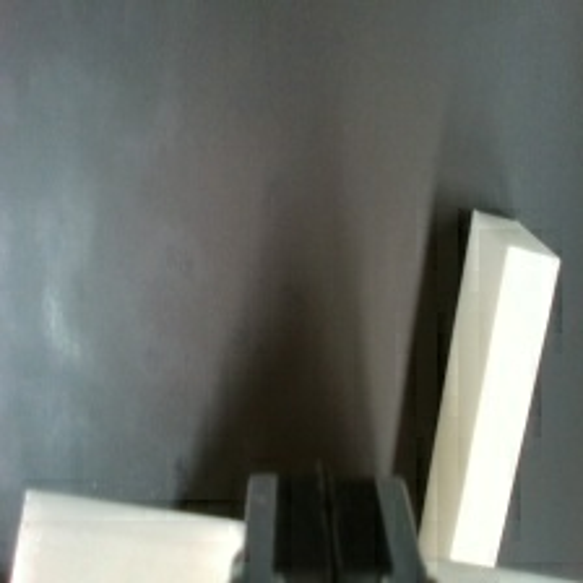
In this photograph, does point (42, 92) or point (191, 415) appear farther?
point (191, 415)

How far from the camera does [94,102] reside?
164 mm

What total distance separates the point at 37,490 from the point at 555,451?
0.820 feet

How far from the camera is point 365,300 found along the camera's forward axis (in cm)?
18.3

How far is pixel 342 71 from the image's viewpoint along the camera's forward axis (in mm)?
164

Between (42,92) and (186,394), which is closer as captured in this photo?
(42,92)

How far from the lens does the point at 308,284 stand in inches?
7.11

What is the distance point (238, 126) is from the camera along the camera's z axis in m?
0.17

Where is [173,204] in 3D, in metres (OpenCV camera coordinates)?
(-0.051, -0.019, 0.172)

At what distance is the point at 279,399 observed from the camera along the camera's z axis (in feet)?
0.63

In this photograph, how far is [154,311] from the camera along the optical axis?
18.1 centimetres

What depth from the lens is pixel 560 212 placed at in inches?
6.98

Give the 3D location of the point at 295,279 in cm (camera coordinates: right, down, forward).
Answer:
(0.0, -0.2, 18.0)

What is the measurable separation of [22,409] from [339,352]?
0.479 ft

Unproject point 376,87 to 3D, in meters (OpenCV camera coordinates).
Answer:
(0.032, -0.045, 0.166)

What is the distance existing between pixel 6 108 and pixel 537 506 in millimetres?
260

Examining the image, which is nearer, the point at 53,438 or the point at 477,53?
the point at 477,53

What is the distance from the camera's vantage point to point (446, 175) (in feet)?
0.57

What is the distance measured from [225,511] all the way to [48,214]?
10.9cm

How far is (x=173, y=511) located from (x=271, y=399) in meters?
0.06

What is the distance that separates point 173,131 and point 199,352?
56 mm
